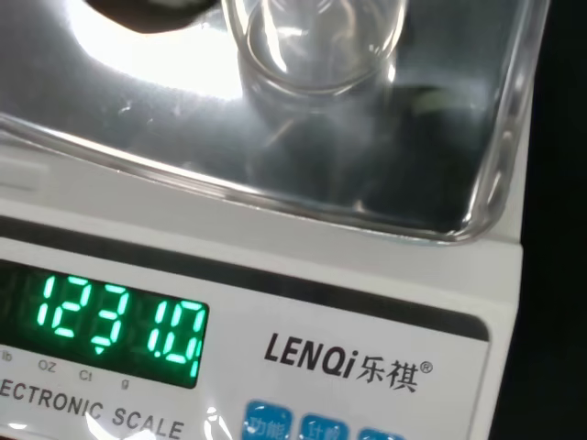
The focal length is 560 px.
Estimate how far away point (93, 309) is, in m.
0.165
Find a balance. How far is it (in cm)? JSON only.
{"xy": [231, 266], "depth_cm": 15.8}
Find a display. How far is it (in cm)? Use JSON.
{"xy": [101, 324], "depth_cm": 16.5}
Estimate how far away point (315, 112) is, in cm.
15.5
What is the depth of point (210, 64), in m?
0.162
